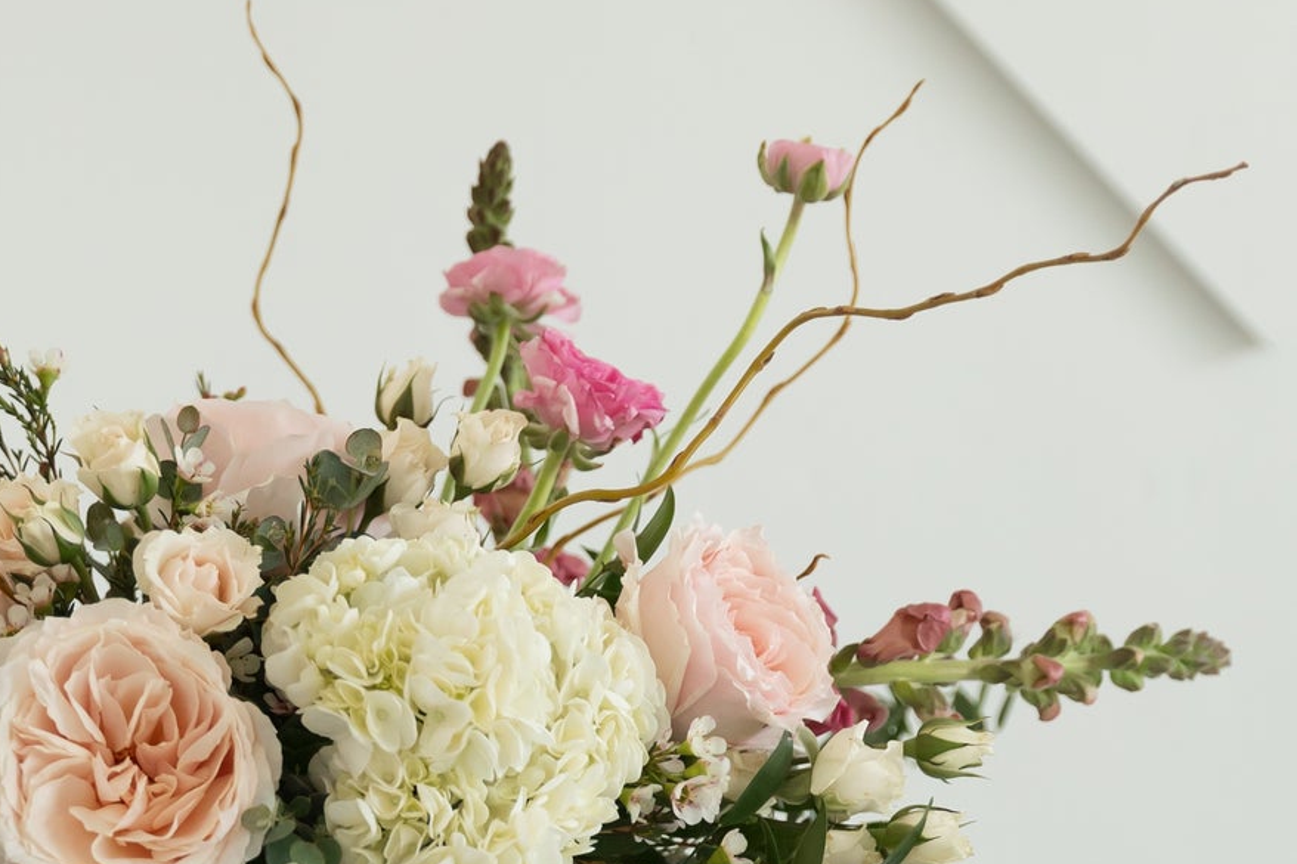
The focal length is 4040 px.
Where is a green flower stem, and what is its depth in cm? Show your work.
Location: (712, 374)
Opposite edges: (603, 556), (805, 207)
Apparent span = √((805 - 603)² + (556 - 207)²) = 403 px
True span ≈ 12.3 cm
Depth = focal length · true span / apparent span = 4040 · 12.3 / 403 = 123.3 cm
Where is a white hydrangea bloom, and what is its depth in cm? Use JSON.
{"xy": [457, 725], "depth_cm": 112.0}
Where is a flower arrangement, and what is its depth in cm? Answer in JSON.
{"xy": [281, 783], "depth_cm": 117.4}
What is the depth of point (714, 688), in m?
1.186
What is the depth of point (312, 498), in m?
1.177
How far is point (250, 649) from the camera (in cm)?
117.4
